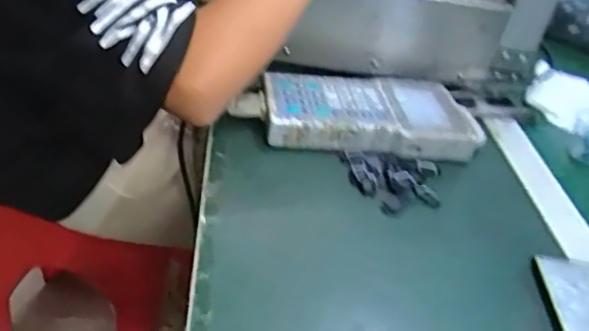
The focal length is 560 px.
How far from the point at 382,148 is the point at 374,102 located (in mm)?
50

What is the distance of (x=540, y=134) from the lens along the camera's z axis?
635 mm

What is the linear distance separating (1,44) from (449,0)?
1.517 ft

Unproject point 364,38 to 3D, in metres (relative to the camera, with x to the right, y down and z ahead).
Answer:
(0.081, -0.147, 0.651)

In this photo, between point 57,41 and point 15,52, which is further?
point 15,52

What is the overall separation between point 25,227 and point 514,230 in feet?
2.246

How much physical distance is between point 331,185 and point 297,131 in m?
0.063

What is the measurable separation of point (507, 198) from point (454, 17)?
0.692 ft

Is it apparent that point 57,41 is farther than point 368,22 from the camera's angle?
No

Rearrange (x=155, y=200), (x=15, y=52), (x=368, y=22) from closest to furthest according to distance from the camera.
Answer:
(x=15, y=52), (x=368, y=22), (x=155, y=200)

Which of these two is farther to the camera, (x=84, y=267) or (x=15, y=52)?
(x=84, y=267)

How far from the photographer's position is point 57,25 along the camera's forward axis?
1.618 feet

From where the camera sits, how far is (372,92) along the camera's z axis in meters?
0.574

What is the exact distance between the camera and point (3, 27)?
54.9cm

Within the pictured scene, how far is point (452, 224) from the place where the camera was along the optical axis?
18.57 inches

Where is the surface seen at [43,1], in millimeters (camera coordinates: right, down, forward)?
(-218, -142, 486)

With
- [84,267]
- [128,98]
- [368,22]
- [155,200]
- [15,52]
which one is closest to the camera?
[128,98]

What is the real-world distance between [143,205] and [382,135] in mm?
355

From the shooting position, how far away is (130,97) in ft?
1.623

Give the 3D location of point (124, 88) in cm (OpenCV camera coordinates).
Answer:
(-14.9, -6.8, 49.2)

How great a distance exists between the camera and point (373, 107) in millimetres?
546

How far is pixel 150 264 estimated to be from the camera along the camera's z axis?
0.815 metres

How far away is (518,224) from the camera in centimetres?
46.3
